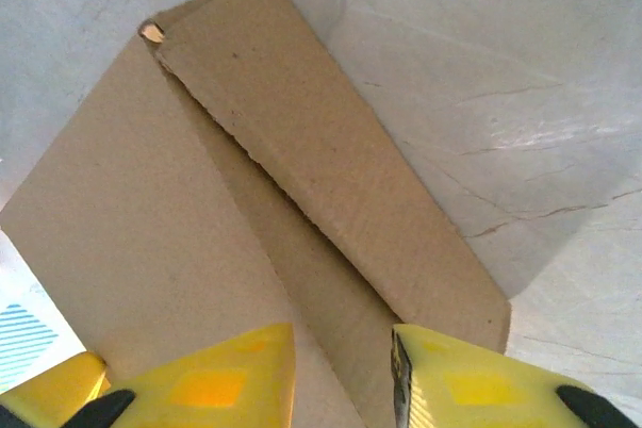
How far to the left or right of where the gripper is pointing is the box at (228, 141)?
2.7 cm to the left

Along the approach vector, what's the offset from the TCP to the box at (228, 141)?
2.4 cm

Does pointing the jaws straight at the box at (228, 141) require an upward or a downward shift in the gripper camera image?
up

